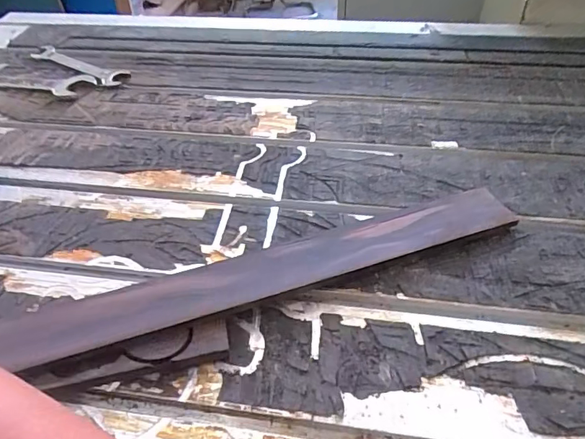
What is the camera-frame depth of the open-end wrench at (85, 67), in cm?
68.2
